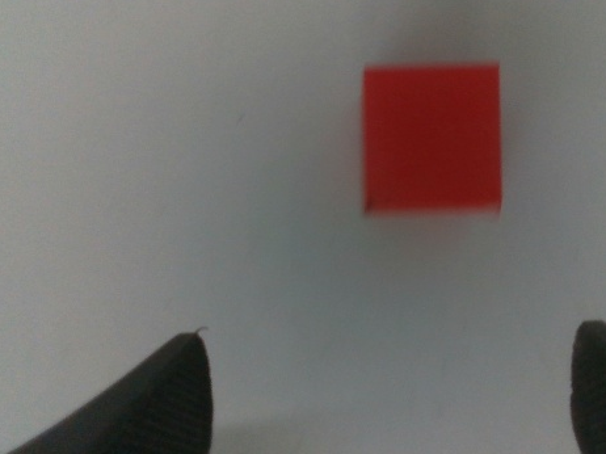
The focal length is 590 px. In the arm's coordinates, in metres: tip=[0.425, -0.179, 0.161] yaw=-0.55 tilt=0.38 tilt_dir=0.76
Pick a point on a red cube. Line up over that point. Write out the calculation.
Red cube: at (432, 104)
Going straight down, the gripper lands at: (351, 289)
Gap right in the picture ≈ 0.028 m
Gap up in the picture ≈ 0.071 m
Picture right, in the arm's axes = (cos(yaw), sin(yaw)) = (cos(-0.55), sin(-0.55)) = (0.853, -0.523)
Picture up, in the arm's axes = (-sin(yaw), cos(yaw)) = (0.523, 0.853)
Move = gap right × picture right + gap up × picture up = 0.028 × (0.853, -0.523) + 0.071 × (0.523, 0.853) = (0.061, 0.046) m
New position = tip + move = (0.425, -0.179) + (0.061, 0.046) = (0.486, -0.133) m
Distance to move = √(0.061² + 0.046²) = 0.076 m
Lined up before moving (within 0.02 m)? 0.076 ≥ 0.02, so no
